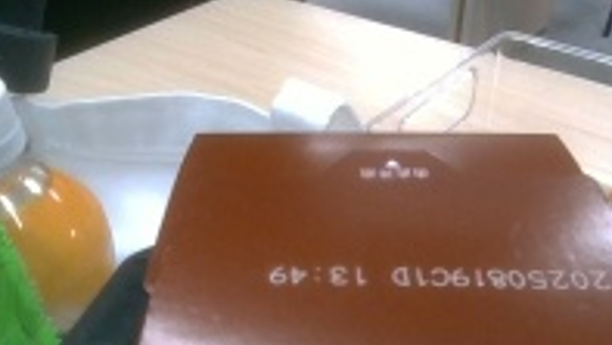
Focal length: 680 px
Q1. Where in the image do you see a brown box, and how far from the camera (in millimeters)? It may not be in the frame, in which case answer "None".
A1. (x=417, y=321), 69 millimetres

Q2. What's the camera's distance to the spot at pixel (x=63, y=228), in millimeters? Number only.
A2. 175

